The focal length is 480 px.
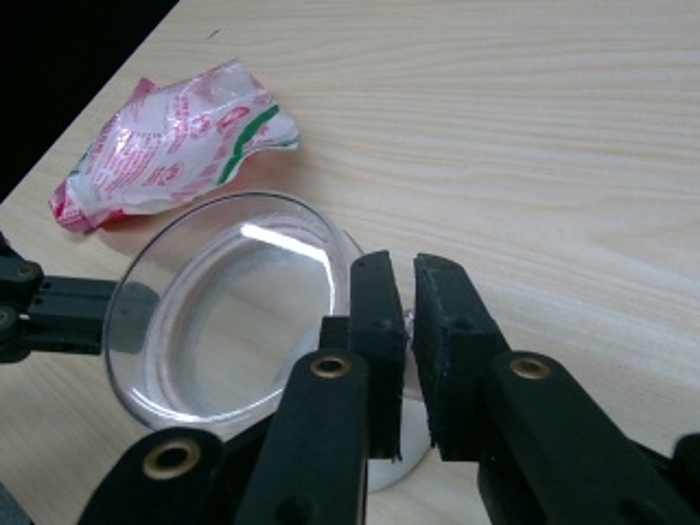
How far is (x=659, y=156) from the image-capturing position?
22.0 cm

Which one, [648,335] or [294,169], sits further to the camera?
[294,169]

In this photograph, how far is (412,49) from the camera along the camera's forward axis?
331mm

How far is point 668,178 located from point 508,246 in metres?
0.077

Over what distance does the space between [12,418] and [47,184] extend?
226 millimetres

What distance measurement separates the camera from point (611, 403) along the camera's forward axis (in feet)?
0.584

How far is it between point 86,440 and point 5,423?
0.248 ft

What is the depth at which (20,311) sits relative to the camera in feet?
0.537

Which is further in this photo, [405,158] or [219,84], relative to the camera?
[219,84]

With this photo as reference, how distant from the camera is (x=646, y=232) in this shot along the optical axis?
0.672 ft

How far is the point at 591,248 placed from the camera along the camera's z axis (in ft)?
0.692

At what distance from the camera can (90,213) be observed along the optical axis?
13.46 inches

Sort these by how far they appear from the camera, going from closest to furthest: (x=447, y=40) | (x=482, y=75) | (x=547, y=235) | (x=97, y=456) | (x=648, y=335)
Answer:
(x=648, y=335) → (x=547, y=235) → (x=97, y=456) → (x=482, y=75) → (x=447, y=40)

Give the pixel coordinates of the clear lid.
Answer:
(228, 313)

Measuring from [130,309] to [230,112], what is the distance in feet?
0.644

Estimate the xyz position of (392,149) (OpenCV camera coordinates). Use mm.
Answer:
(26, -69, 289)

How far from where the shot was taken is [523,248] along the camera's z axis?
0.734ft

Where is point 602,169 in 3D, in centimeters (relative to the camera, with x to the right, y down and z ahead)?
(12.3, -4.5, 22.8)
